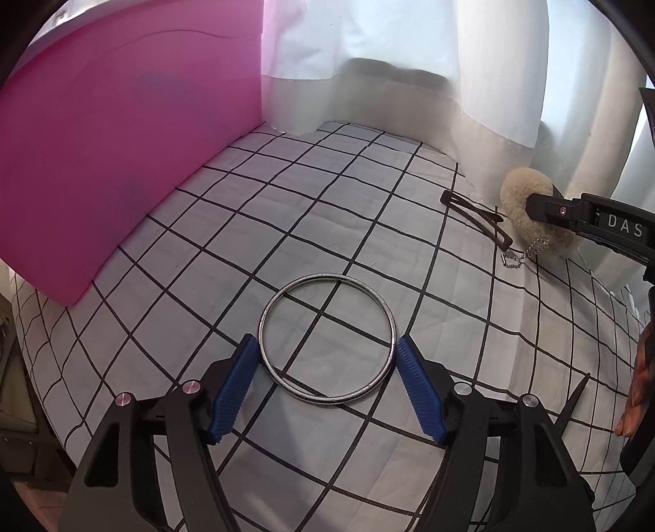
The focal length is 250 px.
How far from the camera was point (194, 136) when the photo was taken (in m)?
0.180

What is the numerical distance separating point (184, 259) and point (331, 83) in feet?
0.754

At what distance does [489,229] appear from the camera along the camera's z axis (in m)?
0.169

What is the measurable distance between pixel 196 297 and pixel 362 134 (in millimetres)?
237

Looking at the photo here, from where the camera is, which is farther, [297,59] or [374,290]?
[297,59]

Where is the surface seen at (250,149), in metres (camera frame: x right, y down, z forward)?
(-0.080, -0.129, 0.230)

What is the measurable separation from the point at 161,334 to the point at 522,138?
0.947ft

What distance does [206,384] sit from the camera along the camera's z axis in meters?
0.073

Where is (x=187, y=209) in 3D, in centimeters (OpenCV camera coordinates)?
(-11.6, -5.3, 18.0)

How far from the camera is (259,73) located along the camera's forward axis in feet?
0.666

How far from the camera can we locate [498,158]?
0.507 feet

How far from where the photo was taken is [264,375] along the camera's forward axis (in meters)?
0.114

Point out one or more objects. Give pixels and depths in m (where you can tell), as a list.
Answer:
- brown hair clip (475, 218): 0.175 m
- silver bangle (327, 338)
- white grid-pattern cloth (286, 228): 0.167 m
- small ball chain (522, 257)
- pink board (102, 143)

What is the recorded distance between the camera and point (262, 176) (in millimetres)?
201

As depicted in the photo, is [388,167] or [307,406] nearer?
[307,406]

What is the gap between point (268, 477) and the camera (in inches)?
3.35

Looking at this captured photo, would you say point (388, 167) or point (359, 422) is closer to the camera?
point (359, 422)

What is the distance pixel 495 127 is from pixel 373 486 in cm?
24.7
